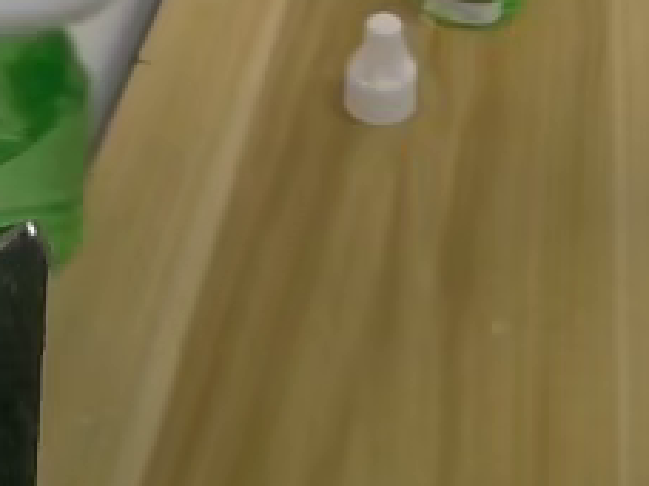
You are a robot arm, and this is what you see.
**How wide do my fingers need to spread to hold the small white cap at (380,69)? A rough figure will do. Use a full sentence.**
The physical width of the small white cap at (380,69) comes out to 0.03 m.

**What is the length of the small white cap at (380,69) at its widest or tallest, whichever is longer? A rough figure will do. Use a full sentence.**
Tip to tip, the small white cap at (380,69) measures about 0.04 m.

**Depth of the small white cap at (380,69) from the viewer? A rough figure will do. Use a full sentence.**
The z-distance from the camera to the small white cap at (380,69) is 0.41 m.

